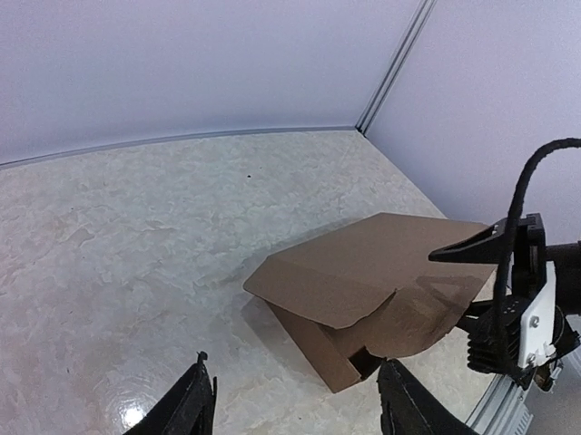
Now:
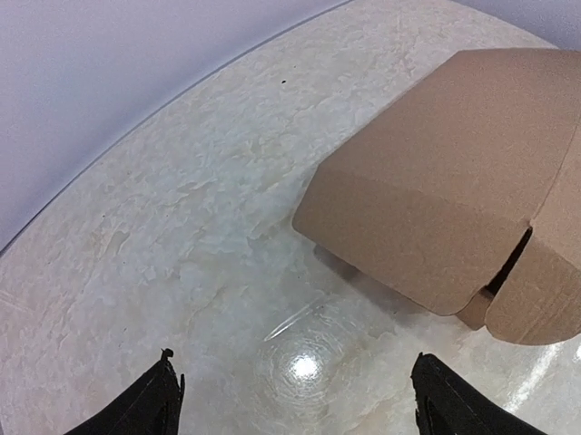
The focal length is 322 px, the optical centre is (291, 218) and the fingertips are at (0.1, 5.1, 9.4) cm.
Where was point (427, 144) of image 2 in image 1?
[344, 257]
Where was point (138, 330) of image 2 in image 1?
[84, 317]
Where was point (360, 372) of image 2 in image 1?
[254, 399]
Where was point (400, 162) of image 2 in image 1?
[325, 263]
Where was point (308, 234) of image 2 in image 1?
[254, 292]
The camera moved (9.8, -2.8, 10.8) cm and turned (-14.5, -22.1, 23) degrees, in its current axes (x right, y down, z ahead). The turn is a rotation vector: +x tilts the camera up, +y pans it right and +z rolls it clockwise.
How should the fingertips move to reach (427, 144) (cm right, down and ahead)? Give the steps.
In image 1: (344, 257)
Lens distortion: too large to triangulate
Depth ~ 21.2 cm
Right of the camera ~ 9.7 cm
Down from the camera ~ -5.3 cm
From the fingertips = (right, down, depth) - fingertips = (9.7, -5.3, 21.2) - (0.1, 5.1, 9.4) = (9.6, -10.4, 11.8) cm
Would the fingertips close on that exact spot? no
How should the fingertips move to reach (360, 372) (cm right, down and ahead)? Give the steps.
In image 1: (254, 399)
Lens distortion: too large to triangulate
Depth ~ 23.2 cm
Right of the camera ~ 5.5 cm
Down from the camera ~ 12.4 cm
From the fingertips = (right, down, depth) - fingertips = (5.5, 12.4, 23.2) - (0.1, 5.1, 9.4) = (5.4, 7.3, 13.8) cm
Would the fingertips close on that exact spot? no
